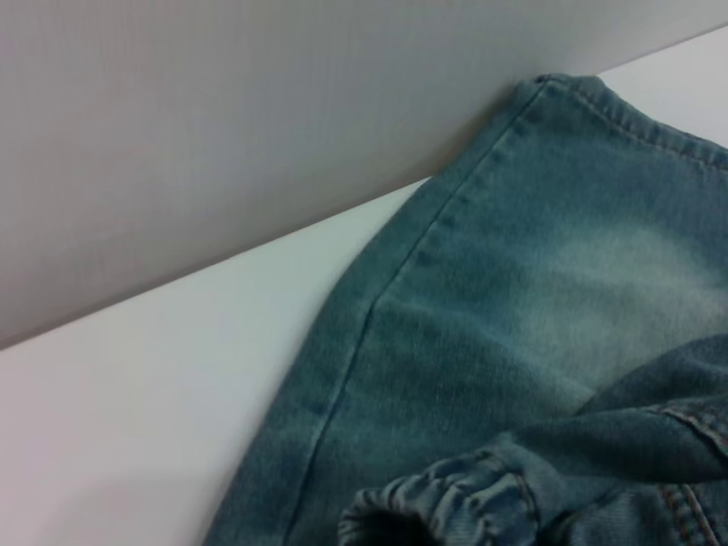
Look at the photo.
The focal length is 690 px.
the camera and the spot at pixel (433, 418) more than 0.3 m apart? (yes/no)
no
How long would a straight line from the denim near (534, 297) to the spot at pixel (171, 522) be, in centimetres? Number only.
16.7
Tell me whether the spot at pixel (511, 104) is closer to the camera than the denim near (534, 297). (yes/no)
no
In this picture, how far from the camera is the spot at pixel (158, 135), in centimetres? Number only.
24.6
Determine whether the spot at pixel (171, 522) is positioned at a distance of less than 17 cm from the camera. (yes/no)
no
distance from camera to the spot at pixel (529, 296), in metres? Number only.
0.294
